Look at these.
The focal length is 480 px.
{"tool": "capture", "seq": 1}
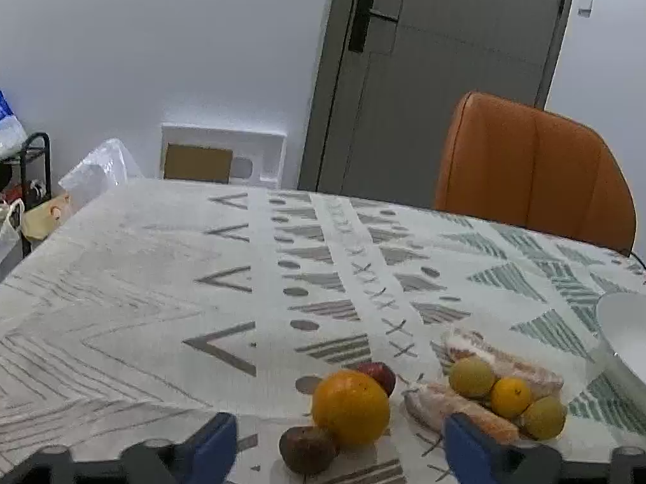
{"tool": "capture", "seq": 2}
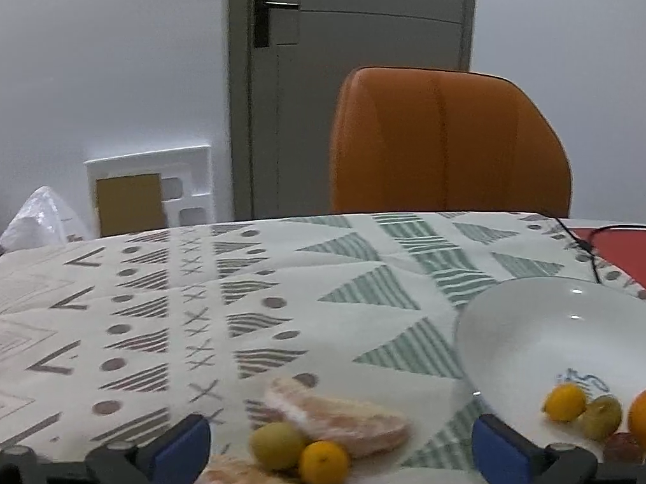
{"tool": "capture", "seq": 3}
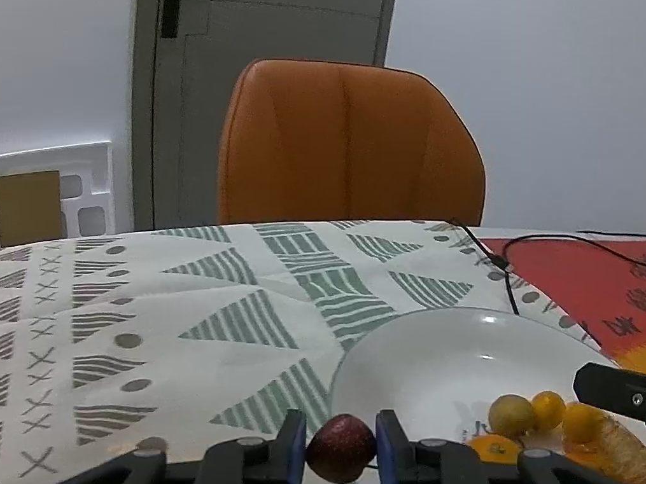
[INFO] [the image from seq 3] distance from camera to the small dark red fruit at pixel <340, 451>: 5.0 inches
